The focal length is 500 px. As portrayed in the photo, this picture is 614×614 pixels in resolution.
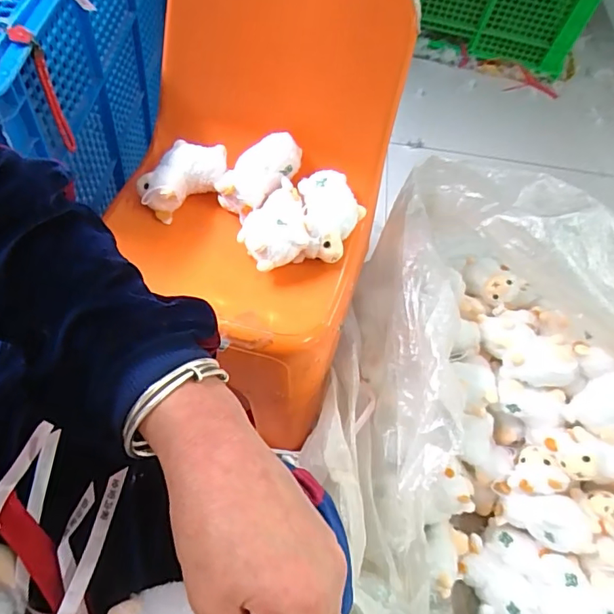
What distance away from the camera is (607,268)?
0.714 m

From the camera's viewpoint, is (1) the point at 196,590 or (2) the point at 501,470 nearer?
(1) the point at 196,590

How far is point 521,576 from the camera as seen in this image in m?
0.737

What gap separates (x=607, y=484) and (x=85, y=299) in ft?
2.354

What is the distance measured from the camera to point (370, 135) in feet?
2.349

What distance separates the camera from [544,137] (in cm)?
134.5

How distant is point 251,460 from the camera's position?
0.822ft

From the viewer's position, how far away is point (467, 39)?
1.405m

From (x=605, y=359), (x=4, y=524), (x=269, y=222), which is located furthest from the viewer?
(x=605, y=359)

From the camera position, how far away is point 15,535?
307mm

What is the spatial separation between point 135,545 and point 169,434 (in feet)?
0.418

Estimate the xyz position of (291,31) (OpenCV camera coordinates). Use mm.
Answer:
(-24, -364, 661)

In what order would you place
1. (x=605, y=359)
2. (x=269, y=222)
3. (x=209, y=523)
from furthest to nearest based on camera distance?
(x=605, y=359) > (x=269, y=222) > (x=209, y=523)

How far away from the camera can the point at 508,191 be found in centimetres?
80.7

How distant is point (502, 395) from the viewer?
30.30 inches

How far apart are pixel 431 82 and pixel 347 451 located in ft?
3.725

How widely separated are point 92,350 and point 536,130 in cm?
138.5

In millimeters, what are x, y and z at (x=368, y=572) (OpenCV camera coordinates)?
(66, 307, 607)

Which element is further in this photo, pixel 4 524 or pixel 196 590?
pixel 4 524

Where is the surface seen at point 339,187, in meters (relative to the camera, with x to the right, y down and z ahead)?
(0.036, -0.149, 0.635)

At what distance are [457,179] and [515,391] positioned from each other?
0.340 m

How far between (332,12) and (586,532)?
708 mm

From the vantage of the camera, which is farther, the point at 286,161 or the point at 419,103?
the point at 419,103
